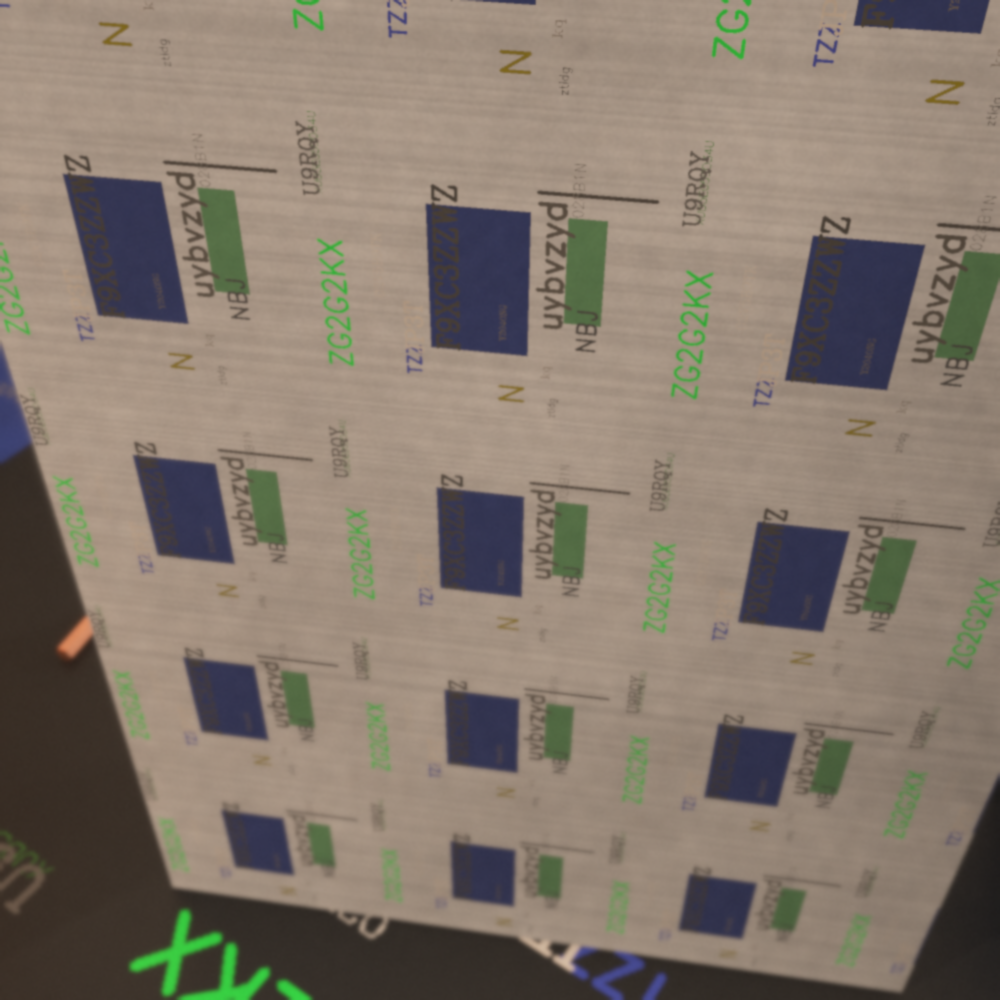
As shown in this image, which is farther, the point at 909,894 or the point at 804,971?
the point at 804,971

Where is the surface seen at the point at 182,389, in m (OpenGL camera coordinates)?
(-0.059, 0.021, -0.240)

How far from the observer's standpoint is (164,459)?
253 millimetres

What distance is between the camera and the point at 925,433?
0.22 meters

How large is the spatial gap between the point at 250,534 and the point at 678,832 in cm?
12.9

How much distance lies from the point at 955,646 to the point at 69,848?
26.0 centimetres

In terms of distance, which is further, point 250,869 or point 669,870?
point 250,869

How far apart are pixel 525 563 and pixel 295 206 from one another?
3.39 inches

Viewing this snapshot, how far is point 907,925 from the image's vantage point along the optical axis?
12.72 inches

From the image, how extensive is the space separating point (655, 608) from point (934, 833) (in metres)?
0.10

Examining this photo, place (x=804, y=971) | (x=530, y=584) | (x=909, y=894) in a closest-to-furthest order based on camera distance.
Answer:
(x=530, y=584)
(x=909, y=894)
(x=804, y=971)

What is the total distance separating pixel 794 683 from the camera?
0.27m

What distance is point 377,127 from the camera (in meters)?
0.20

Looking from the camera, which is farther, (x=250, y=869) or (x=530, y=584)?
(x=250, y=869)

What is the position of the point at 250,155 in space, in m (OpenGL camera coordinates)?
(-0.040, 0.055, -0.204)

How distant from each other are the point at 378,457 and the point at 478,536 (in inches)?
1.03

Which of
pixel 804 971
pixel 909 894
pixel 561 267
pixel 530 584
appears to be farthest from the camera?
pixel 804 971

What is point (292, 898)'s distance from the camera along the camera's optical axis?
0.36m

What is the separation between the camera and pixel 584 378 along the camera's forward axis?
224 mm

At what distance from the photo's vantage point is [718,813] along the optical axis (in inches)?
11.94

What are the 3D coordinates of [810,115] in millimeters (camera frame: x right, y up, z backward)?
(45, 56, -186)

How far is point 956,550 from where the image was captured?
23.7cm

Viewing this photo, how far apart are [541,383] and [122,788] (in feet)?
0.77
